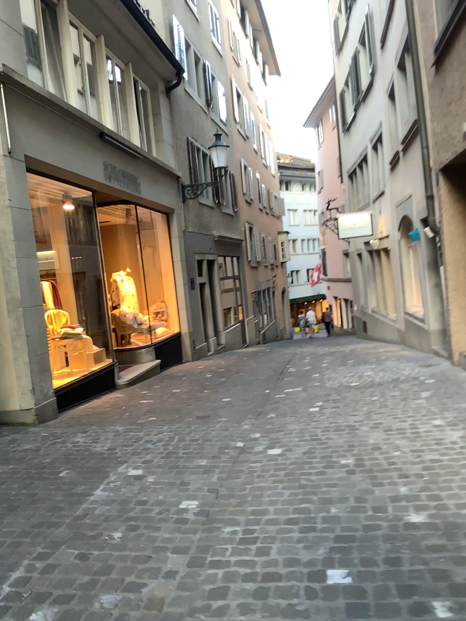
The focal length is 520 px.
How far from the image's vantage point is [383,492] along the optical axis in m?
3.00

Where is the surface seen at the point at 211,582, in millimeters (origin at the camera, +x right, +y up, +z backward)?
(-92, -1236, -2287)

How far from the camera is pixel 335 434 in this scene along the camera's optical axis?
4.25 metres

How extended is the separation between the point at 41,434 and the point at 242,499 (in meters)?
2.55

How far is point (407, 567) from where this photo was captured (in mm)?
2207

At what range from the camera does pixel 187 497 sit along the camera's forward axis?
324 cm

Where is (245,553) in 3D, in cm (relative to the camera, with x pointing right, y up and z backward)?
(6, -121, -249)

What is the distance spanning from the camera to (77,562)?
2531 mm

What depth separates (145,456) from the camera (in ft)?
13.4

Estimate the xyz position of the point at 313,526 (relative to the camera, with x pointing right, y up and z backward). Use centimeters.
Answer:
(42, -116, -268)

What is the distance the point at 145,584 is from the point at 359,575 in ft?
3.09

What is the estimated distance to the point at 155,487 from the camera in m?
3.42

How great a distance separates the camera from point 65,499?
10.8 ft

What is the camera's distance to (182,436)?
4.61 m
